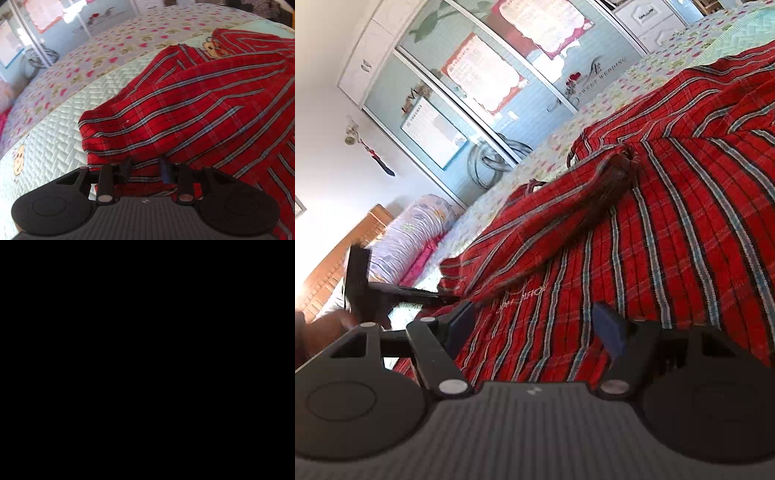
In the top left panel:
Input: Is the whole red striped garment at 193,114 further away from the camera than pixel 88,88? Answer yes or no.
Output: no
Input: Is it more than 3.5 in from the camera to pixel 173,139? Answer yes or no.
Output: yes
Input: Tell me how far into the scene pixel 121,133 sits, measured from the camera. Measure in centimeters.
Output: around 15.7 cm
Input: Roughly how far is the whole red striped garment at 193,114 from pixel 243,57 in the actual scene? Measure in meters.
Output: around 0.150 m
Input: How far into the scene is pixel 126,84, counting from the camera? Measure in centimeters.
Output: around 23.0 cm
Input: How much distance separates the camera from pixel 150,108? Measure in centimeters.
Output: around 15.7 cm
